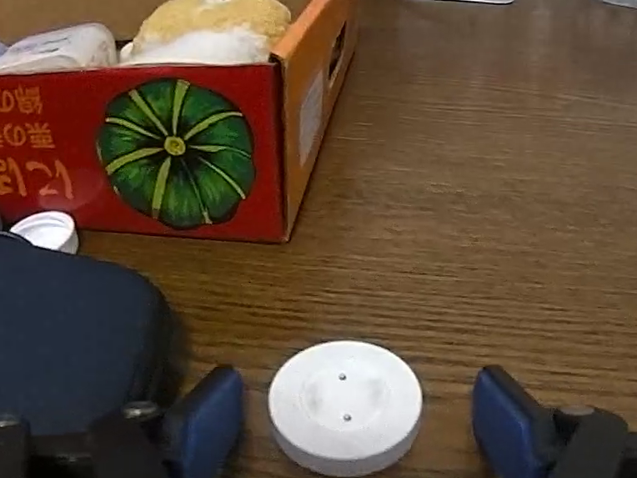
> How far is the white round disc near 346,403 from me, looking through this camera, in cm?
15.7cm.
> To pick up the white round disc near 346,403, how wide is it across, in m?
0.039m.
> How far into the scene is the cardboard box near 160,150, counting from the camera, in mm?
204mm.
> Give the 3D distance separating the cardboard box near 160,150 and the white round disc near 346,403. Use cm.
10.8cm.
